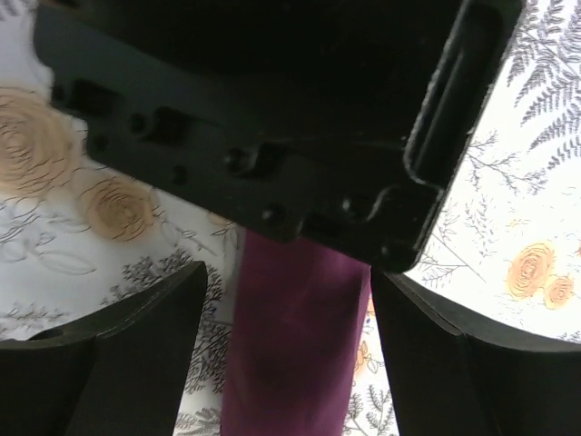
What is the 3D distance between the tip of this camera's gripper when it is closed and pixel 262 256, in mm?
11

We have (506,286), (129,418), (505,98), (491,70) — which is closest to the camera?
(491,70)

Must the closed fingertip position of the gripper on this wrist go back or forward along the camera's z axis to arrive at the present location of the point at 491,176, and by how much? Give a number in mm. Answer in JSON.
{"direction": "forward", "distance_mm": 55}

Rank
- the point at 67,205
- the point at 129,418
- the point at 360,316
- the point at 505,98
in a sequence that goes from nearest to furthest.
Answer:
the point at 129,418 → the point at 67,205 → the point at 360,316 → the point at 505,98

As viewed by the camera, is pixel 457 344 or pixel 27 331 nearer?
pixel 457 344

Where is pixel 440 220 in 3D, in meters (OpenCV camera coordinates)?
(0.085, -0.001, 0.201)

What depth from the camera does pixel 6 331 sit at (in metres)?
0.14

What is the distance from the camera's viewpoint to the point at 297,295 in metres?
0.15

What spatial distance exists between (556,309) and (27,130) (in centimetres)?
33.6

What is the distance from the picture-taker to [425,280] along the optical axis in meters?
0.21

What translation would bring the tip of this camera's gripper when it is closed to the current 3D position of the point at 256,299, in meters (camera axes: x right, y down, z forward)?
(-0.013, 0.014, 0.005)

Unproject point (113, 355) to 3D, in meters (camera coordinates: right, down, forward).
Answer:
(-0.036, 0.027, 0.072)

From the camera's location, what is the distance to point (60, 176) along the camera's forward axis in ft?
0.44

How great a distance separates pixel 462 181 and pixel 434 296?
4.73 inches

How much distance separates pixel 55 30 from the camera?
2.49 inches

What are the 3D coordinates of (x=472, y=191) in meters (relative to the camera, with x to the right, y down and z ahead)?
(0.104, -0.018, 0.202)

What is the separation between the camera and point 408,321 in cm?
10.0

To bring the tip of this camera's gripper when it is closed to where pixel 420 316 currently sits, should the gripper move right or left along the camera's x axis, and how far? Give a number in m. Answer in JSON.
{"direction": "right", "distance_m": 0.034}

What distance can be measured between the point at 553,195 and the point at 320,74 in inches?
9.43

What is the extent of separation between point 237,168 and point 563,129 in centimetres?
23.4

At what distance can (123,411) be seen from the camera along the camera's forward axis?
0.08 metres

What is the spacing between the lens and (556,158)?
21.6cm

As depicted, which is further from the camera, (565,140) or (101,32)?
(565,140)

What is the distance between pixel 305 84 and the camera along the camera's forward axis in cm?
5.1

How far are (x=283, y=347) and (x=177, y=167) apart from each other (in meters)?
0.11

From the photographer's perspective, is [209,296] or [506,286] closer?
[209,296]

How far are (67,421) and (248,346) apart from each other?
10.0cm
